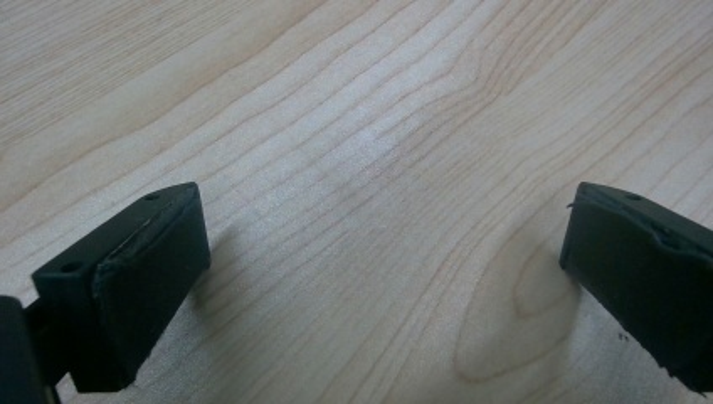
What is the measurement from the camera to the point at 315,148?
110mm

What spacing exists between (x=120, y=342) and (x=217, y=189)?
0.179ft

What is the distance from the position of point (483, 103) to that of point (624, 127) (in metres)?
0.045

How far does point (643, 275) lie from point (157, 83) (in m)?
0.139

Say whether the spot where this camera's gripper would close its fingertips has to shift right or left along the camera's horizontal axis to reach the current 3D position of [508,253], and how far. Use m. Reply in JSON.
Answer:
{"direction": "right", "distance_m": 0.032}

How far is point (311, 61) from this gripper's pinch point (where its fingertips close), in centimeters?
5.6

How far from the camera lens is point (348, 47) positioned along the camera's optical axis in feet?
0.407

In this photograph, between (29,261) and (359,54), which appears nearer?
(29,261)

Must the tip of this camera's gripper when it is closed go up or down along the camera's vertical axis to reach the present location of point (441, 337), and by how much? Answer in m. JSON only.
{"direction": "down", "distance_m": 0.032}

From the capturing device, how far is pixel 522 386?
88 mm

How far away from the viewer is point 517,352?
0.298 ft

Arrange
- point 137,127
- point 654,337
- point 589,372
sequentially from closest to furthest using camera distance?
point 654,337, point 589,372, point 137,127

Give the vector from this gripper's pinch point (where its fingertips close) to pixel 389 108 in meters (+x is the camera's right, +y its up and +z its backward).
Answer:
(0.000, 0.032, -0.004)

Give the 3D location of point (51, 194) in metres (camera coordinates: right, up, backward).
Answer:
(-0.088, 0.002, -0.104)

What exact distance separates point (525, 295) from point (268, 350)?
0.068 metres

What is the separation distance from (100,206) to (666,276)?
13.3cm

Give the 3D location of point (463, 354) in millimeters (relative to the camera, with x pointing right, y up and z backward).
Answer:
(27, -38, -91)

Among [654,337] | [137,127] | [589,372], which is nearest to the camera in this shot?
[654,337]

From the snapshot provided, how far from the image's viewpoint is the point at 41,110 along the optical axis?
114mm

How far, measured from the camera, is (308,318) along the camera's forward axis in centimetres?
9.3

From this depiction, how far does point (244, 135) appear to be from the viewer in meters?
0.112

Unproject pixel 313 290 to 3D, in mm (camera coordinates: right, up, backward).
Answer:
(-11, -23, -96)

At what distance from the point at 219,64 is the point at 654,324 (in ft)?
0.434

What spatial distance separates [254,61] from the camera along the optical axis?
0.399 feet

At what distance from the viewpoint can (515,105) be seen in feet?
0.382

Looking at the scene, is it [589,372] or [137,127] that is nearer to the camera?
[589,372]
